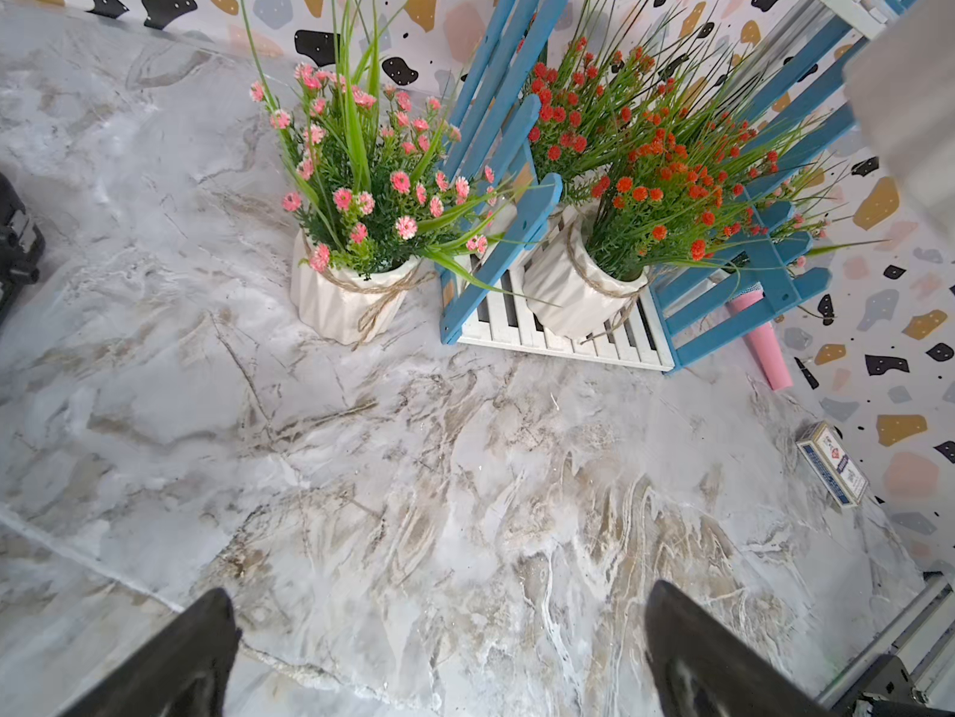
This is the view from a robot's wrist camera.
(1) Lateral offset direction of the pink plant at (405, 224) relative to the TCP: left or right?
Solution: Left!
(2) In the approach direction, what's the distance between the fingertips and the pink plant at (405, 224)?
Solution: Looks like 5.8 in.
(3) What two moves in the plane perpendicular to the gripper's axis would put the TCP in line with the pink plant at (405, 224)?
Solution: It's 0.7 in left and 2.3 in up.
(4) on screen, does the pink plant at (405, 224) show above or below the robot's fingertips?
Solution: The pink plant at (405, 224) appears above the robot's fingertips in the photo.
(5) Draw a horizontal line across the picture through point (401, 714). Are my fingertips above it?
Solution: Yes.
